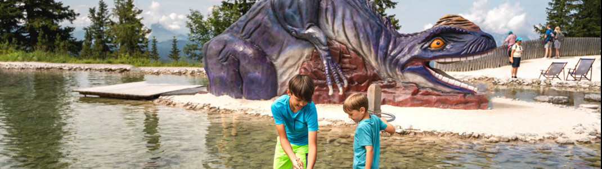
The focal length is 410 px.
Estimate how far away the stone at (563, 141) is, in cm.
588.7
